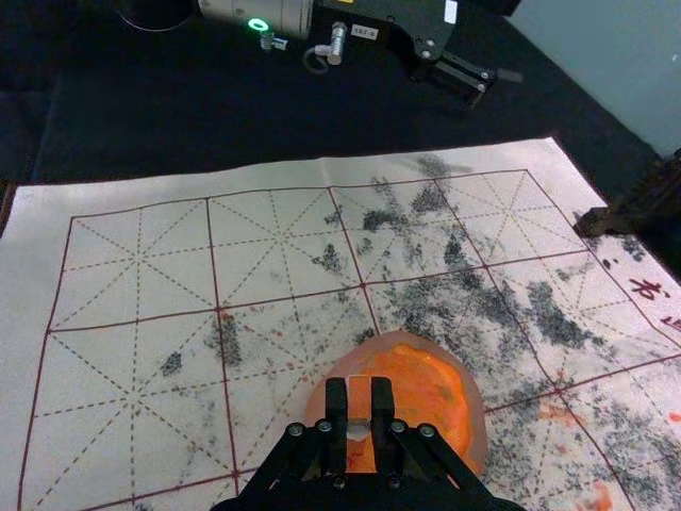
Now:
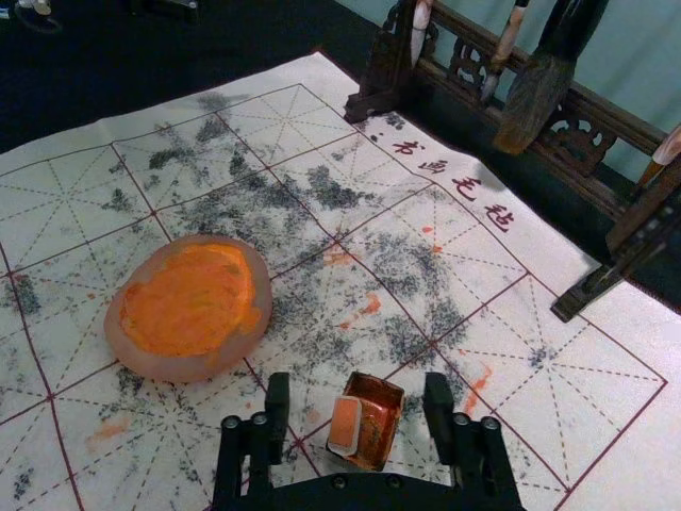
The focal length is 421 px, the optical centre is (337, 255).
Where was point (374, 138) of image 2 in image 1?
[606, 264]
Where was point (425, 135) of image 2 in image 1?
[670, 278]
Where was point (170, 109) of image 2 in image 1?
[389, 163]
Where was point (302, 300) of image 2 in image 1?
[511, 455]
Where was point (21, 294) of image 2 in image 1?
[225, 338]
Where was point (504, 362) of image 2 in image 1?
out of view
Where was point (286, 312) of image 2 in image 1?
[492, 464]
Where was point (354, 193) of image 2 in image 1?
[580, 330]
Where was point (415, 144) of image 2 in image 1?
[657, 287]
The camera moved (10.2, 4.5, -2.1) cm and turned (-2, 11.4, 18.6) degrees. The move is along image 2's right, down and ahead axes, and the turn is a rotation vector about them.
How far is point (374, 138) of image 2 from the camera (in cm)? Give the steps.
Same point in image 1: (606, 264)
Lens distortion: small
Corrected for the turn = (606, 264) rotated by (2, -11.4, -18.6) degrees = (490, 184)
Shift in x = 490 − 374 = 116 px
Pixels from centre = 490 − 337 = 153 px
Depth = (focal length × move right − pixels from centre × move ahead) ÷ shift = (421 × 10.2 − 153 × (-2.1)) ÷ 116 = (4294.2 − (-321.3)) ÷ 116 = 4615.5 ÷ 116 = 39.8 cm
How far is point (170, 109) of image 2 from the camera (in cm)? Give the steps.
Same point in image 1: (389, 163)
Lens distortion: small
Corrected for the turn = (389, 163) rotated by (2, -11.4, -18.6) degrees = (272, 149)
Shift in x = 272 − 170 = 102 px
Pixels from centre = 272 − 337 = -65 px
Depth = (focal length × move right − pixels from centre × move ahead) ÷ shift = (421 × 10.2 − (-65) × (-2.1)) ÷ 102 = (4294.2 − 136.5) ÷ 102 = 4157.7 ÷ 102 = 40.8 cm
